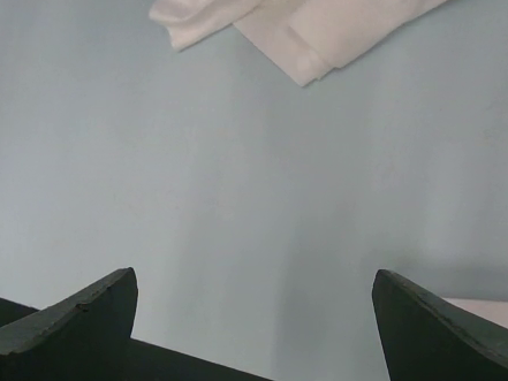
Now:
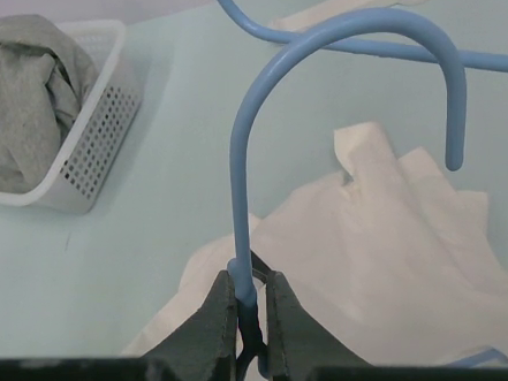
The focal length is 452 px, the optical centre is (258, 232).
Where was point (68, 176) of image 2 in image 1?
out of view
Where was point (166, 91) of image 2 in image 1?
out of view
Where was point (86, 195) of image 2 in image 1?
out of view
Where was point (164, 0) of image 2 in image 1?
out of view
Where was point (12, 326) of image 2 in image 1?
out of view
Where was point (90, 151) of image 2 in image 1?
out of view
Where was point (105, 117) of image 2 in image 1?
out of view
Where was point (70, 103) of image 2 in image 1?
out of view
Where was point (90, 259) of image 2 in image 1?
out of view
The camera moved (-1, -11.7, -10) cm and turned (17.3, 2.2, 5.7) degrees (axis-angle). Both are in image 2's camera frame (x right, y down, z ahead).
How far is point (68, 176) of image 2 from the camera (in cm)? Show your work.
Match in image 1: out of view, so can't triangulate
Estimated depth ≈ 51.2 cm
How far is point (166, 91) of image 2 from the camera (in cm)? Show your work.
Match in image 1: out of view, so can't triangulate
Estimated depth ≈ 62.5 cm
